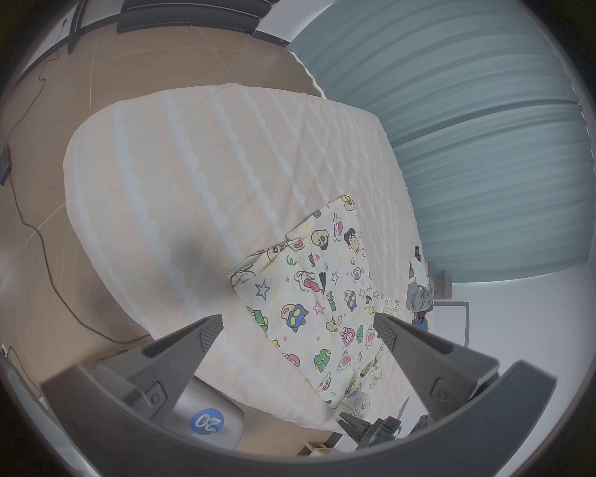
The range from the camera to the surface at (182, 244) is 6.2 in.
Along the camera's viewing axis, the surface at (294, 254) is 9.8 in out.
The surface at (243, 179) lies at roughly 8.7 in from the camera.
